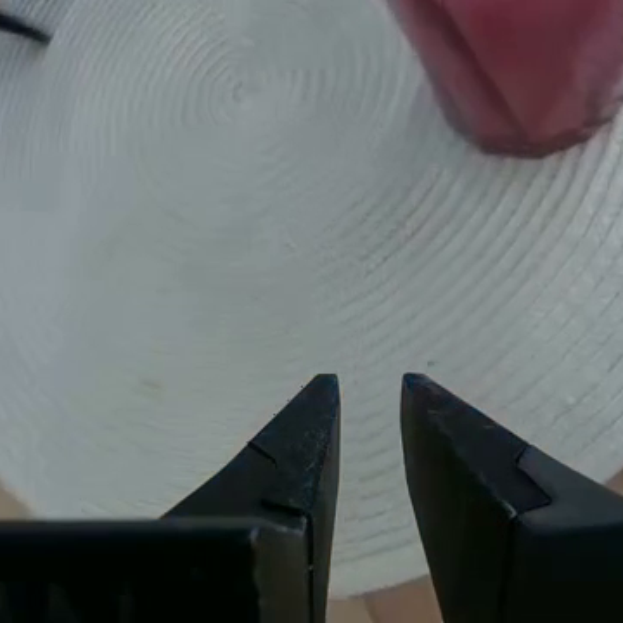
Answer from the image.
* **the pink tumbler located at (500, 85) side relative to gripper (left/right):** right
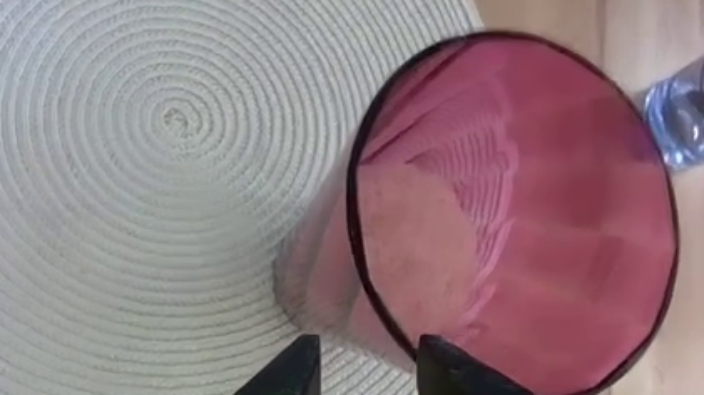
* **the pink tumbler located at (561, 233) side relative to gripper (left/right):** right
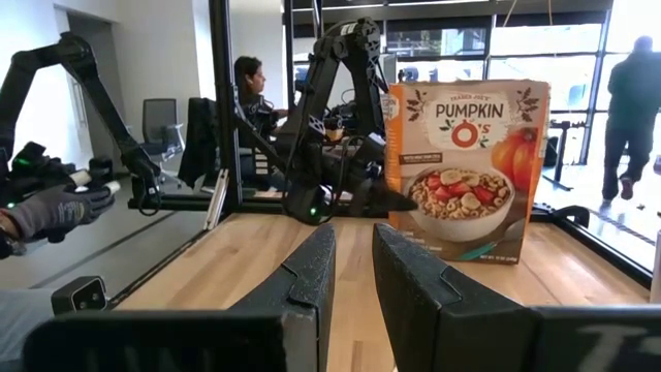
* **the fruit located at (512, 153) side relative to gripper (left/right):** right
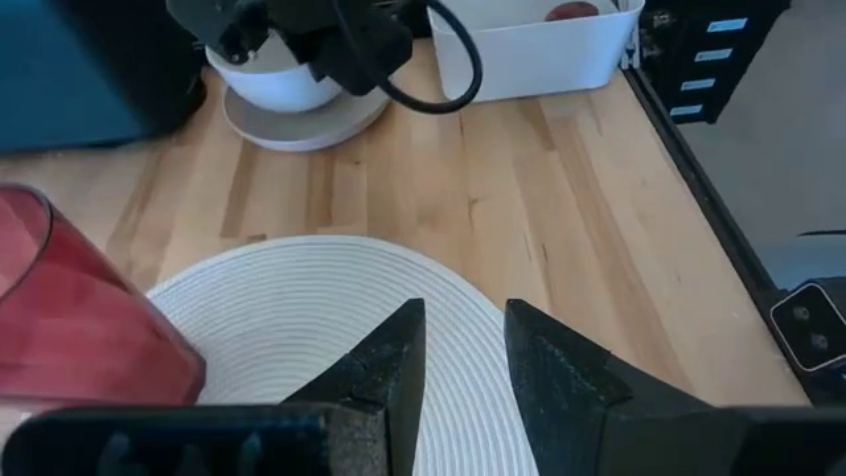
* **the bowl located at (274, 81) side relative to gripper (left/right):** left
